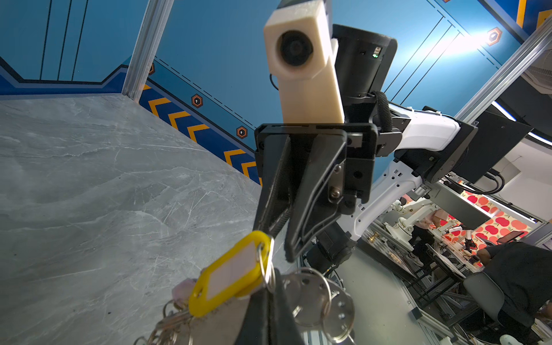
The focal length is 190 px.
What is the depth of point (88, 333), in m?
0.212
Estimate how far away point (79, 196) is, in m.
0.318
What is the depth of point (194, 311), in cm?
8.6
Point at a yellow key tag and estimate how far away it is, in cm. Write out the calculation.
Pixel: (233, 273)
Opposite edges: (189, 311), (273, 242)
Size in pixels = sqrt((273 - 189)^2 + (311 - 242)^2) = 109 px
Real size ≈ 4.7 cm
Depth = focal length * real size / size in pixels = 190 * 4.7 / 109 = 8.2 cm
